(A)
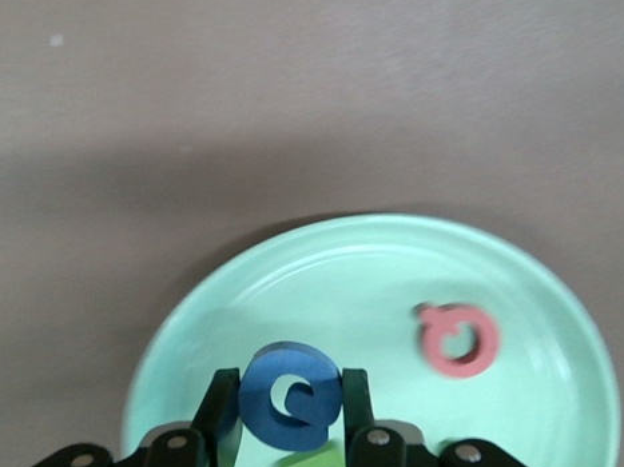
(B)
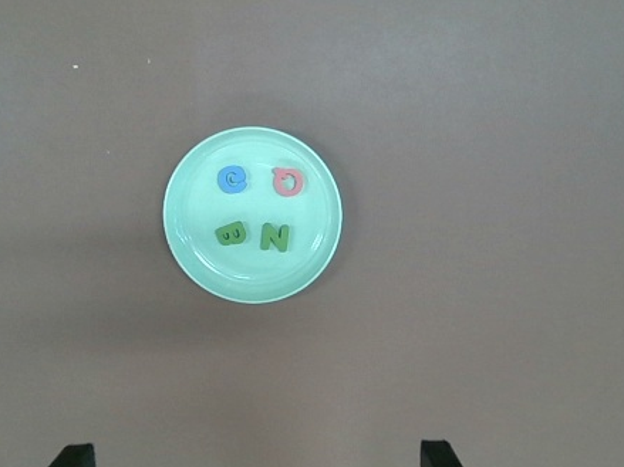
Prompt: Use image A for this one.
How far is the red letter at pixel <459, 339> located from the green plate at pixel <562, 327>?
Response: 41 mm

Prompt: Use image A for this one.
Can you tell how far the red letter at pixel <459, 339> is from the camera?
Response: 221 mm

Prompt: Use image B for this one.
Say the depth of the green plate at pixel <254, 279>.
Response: 636 mm

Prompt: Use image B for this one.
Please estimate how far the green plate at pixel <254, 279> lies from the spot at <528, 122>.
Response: 357 mm

